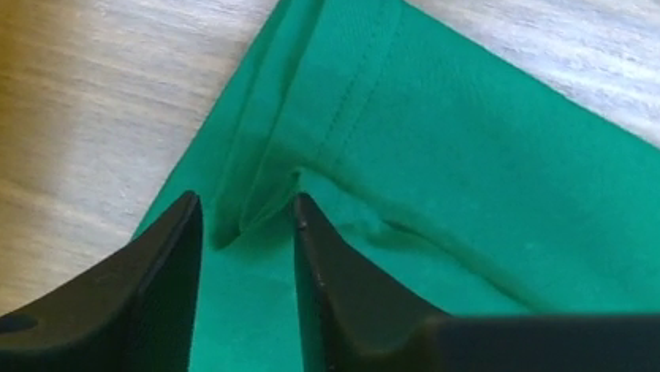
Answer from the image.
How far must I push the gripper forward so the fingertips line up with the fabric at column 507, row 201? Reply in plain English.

Estimated 1.5 centimetres.

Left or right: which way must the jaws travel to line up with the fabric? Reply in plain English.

Pretty sure it's right.

